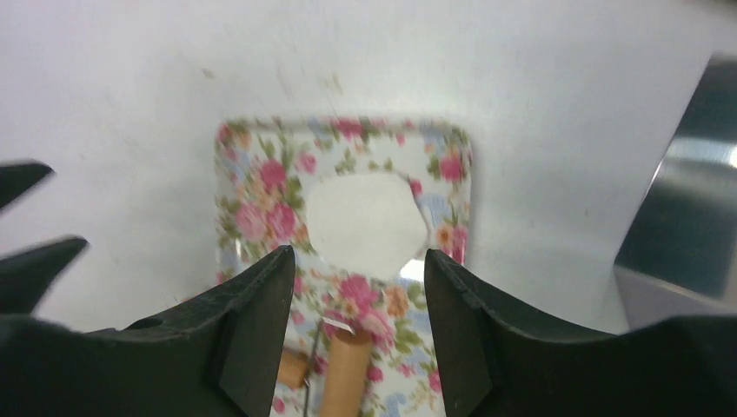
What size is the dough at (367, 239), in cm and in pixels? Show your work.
Actual span ~ 8.2 cm
Edges: (361, 174), (372, 277)
Span in the image = sqrt((372 - 361)**2 + (277 - 174)**2) = 104 px
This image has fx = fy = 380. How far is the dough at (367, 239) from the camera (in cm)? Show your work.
Depth = focal length * actual span / span in the image = 380 * 8.2 / 104 = 30.0 cm
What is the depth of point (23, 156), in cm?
44.5
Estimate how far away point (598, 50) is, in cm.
23.0
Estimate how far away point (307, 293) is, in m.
0.323
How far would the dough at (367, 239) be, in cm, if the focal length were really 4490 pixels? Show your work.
Depth = focal length * actual span / span in the image = 4490 * 8.2 / 104 = 354.0 cm
